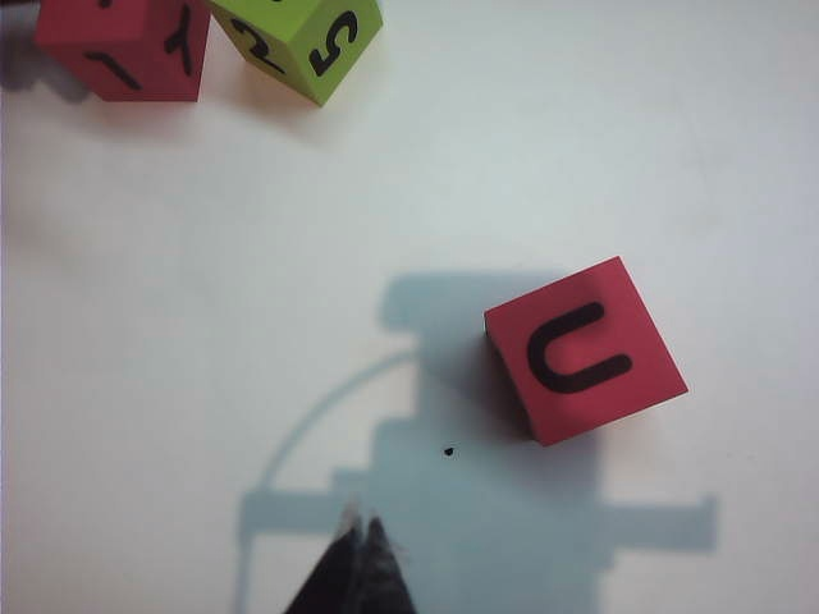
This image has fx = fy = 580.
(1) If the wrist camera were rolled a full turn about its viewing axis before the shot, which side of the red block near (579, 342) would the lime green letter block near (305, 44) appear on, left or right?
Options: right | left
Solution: left
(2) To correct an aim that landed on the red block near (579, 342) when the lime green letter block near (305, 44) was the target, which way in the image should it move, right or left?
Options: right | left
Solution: left
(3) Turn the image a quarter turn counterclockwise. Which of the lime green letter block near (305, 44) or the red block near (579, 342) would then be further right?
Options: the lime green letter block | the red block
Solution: the red block
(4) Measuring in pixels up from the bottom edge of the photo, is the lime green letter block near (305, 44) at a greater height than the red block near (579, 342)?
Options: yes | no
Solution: yes
